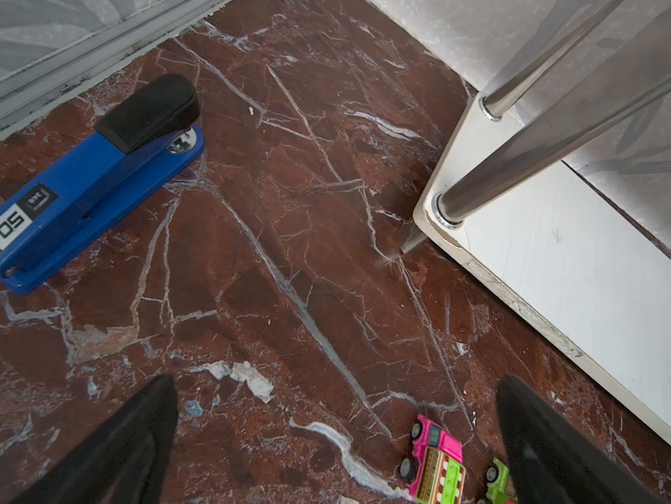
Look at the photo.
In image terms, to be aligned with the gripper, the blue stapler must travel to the right.
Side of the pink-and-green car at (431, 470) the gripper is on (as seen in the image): left
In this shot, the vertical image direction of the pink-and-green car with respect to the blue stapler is down.
